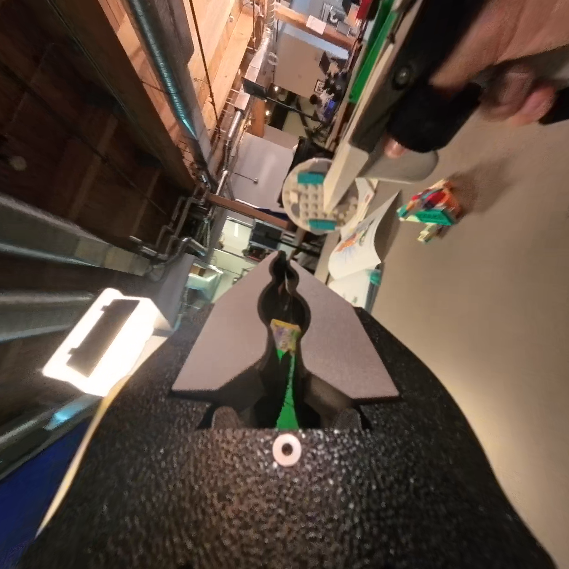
Prompt: In terms of distance to the camera, which is greater: the surface at (503, 10) or the plate at (308, 200)? Answer in a sentence.
Response: The plate at (308, 200) is farther.

Prompt: Estimate the camera's range to the small colourful brick model at (428, 209). Measure in mm. Answer in a sentence.
Response: The camera is 216 millimetres from the small colourful brick model at (428, 209).

Prompt: Estimate the camera's range to the surface at (33, 19). Measure in mm. Answer in a sentence.
Response: Its depth is about 2029 millimetres.

Prompt: What depth would a depth sensor at the camera report for the surface at (105, 147), in mm? Answer in a sentence.
Response: I'd say 2828 millimetres.

Prompt: In this picture, how far from the camera is the surface at (293, 471), in mm? Answer in a sentence.
Response: It's about 47 millimetres away.

Prompt: The small colourful brick model at (428, 209) and the surface at (503, 10): distance, in mm? Tell me briefly.
Response: Looks like 142 millimetres.

Prompt: What's the range from the camera to the surface at (218, 474), in mm? Tell me briefly.
Response: About 46 millimetres from the camera.

Prompt: Guess how far the surface at (55, 28) is from the lens. Measure in mm. Answer in a sentence.
Response: The depth is 2079 millimetres.

